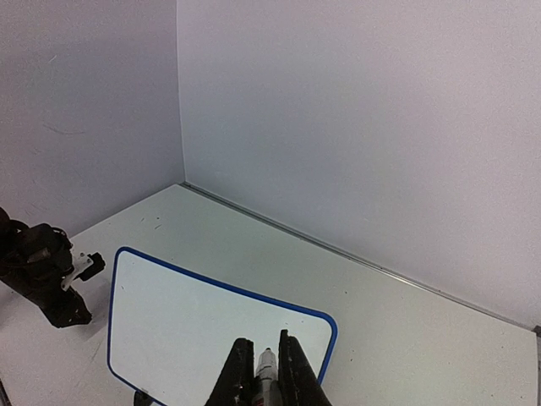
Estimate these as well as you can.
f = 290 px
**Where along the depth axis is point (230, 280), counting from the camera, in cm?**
Depth: 57.9 centimeters.

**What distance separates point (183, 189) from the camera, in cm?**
Close to 90.1 centimeters.

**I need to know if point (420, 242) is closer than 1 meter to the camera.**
yes

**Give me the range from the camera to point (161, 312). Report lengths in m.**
Close to 0.332 meters.

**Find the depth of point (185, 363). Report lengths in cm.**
The depth is 31.8 centimeters.

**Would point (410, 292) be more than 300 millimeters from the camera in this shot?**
yes

